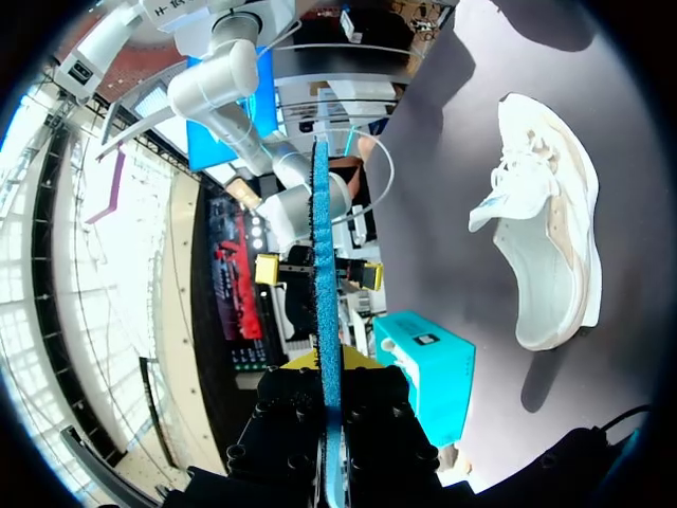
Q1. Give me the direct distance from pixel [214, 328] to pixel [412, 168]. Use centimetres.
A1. Roughly 653.6 centimetres.

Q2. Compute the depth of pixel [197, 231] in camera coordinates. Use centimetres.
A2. The depth is 538.1 centimetres.

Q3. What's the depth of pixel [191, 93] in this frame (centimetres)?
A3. Somewhere near 26.4 centimetres.

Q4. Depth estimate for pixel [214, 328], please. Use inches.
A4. Roughly 215.9 inches from the viewpoint.

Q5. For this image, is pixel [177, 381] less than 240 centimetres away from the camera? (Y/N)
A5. N

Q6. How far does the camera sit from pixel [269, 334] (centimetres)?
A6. About 619.6 centimetres.

